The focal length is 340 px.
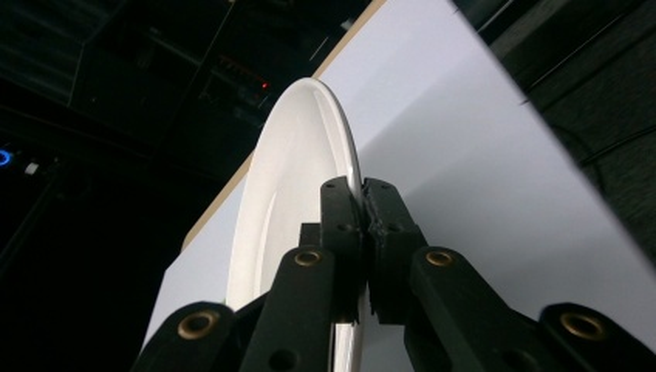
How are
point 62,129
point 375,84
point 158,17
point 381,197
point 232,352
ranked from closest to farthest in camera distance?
1. point 232,352
2. point 381,197
3. point 375,84
4. point 62,129
5. point 158,17

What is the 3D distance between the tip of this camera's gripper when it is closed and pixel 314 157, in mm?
78

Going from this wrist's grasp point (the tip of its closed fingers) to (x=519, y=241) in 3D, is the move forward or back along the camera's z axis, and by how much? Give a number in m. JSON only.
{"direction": "forward", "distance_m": 0.048}

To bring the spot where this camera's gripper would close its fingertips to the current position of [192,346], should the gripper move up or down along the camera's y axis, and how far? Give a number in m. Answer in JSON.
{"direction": "down", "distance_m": 0.017}

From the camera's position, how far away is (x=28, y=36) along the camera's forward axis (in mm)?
1547

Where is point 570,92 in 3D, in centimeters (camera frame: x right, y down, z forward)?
(57.4, -22.0, 79.0)

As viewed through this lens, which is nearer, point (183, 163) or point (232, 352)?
point (232, 352)

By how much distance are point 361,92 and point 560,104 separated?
69.5 cm

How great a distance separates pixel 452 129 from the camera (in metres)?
0.223

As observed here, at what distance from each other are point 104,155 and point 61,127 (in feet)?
0.649

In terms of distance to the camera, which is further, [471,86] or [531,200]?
[471,86]

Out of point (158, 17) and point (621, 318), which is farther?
point (158, 17)

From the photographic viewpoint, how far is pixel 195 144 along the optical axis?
1.820 m

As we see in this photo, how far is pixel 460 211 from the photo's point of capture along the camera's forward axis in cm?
19.3

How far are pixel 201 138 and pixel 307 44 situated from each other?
2.477ft

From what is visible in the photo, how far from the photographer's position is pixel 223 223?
57.8 centimetres

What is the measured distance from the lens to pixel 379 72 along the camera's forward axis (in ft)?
1.090

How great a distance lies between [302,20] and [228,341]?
1.795m

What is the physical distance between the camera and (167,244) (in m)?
1.619

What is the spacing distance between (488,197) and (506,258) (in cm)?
3.5

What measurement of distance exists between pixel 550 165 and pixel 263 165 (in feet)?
0.557

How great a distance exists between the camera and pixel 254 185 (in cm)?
24.5

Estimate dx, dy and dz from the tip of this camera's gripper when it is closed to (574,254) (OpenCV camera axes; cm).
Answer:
(9.4, 2.2, 2.7)

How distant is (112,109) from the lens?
1527mm

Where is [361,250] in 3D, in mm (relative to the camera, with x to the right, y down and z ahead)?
(8, 15, 79)

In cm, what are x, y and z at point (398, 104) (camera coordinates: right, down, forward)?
(6.0, -6.8, 28.5)

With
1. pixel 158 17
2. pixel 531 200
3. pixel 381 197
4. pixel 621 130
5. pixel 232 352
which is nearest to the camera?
pixel 232 352
